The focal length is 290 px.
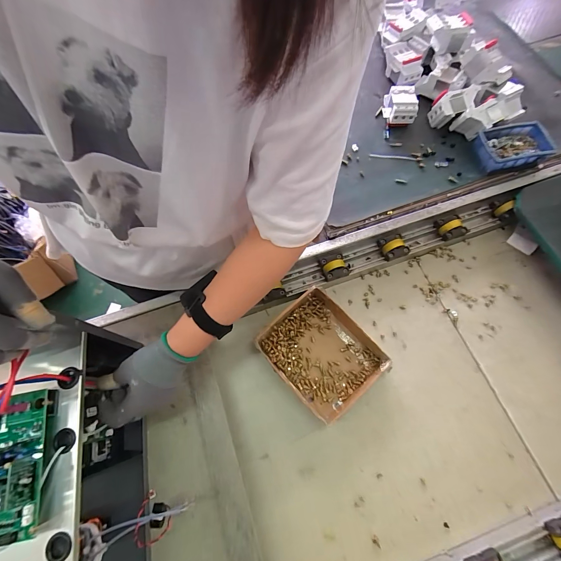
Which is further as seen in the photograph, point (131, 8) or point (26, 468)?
point (26, 468)

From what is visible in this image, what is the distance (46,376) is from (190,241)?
23.8 cm

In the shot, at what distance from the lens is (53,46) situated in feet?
0.573

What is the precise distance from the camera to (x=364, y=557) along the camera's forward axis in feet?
1.625

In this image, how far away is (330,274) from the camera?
2.067 ft

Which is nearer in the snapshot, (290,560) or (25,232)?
(290,560)

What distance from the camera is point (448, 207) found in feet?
2.120

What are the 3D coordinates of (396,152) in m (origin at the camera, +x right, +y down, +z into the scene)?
(0.282, -0.314, 0.716)

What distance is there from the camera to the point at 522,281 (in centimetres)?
66.0

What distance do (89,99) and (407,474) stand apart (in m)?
0.691

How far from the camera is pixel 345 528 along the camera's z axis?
1.681 ft

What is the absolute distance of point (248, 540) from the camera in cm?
45.1

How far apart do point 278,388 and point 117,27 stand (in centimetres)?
57.7

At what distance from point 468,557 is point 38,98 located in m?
0.760

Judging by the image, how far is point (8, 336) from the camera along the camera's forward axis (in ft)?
0.887

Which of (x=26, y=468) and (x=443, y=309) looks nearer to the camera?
(x=26, y=468)

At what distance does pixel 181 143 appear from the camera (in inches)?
9.22

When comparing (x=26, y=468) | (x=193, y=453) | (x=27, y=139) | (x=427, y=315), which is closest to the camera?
(x=27, y=139)

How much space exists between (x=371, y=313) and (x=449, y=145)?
17.86 inches

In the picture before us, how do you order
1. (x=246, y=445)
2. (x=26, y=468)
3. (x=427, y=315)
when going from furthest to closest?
(x=427, y=315), (x=246, y=445), (x=26, y=468)

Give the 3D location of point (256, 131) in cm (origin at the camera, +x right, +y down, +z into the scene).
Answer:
(-2.0, -12.5, 24.5)

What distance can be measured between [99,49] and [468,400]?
2.401 ft

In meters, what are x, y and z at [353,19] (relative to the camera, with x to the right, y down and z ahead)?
(0.047, -0.169, 0.190)
